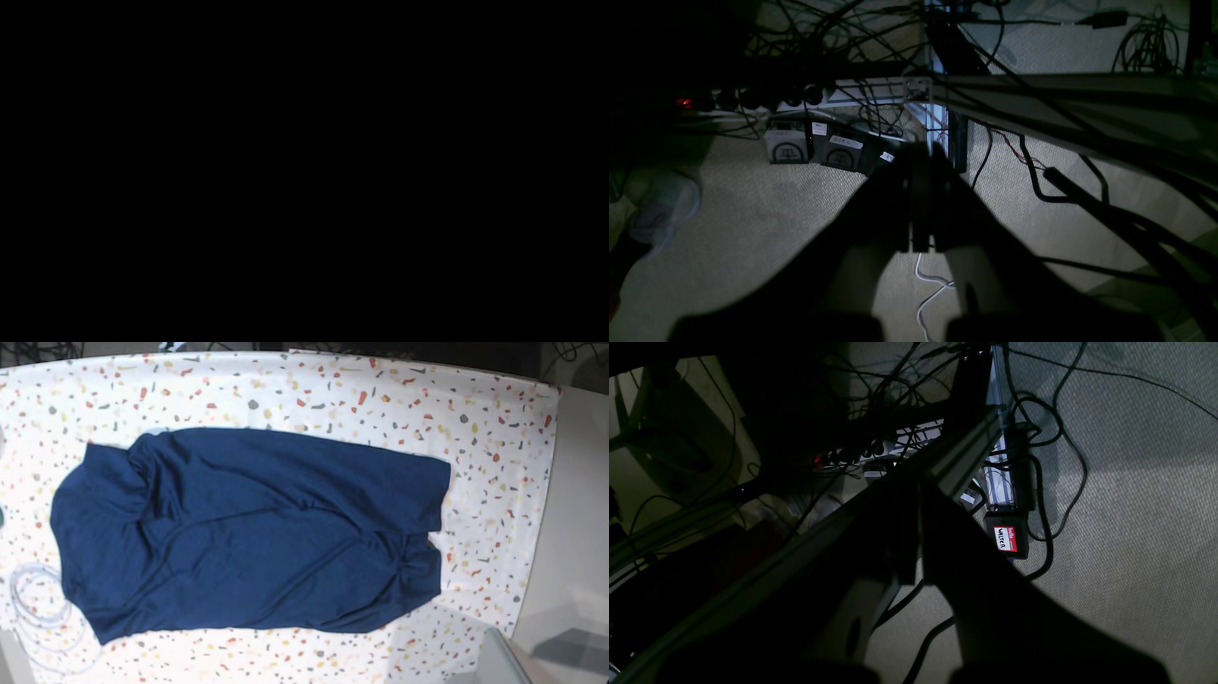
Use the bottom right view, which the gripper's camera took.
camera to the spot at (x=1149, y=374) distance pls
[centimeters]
42.7 centimeters.
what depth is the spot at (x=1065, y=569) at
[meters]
0.650 meters.
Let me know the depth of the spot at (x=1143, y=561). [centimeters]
56.6 centimeters.
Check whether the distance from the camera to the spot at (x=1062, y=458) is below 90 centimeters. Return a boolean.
True
